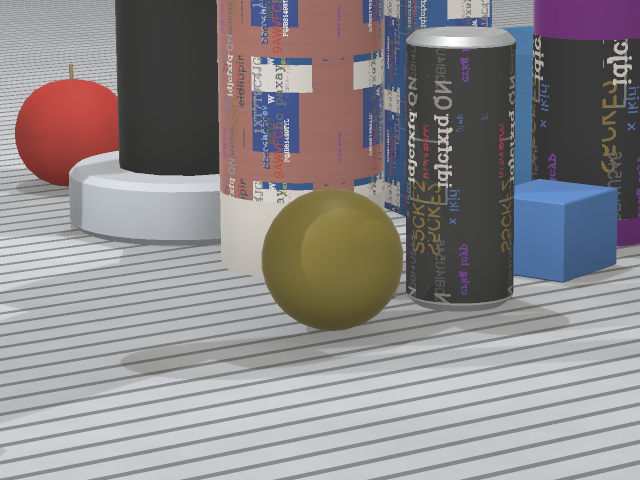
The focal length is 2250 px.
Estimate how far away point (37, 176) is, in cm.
142.4
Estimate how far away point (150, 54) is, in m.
1.260
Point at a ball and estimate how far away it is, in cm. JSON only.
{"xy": [332, 259], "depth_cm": 102.4}
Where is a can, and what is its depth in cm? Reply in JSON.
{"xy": [460, 167], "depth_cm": 107.7}
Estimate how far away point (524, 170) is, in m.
1.330
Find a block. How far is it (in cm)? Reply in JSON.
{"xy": [563, 229], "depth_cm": 114.8}
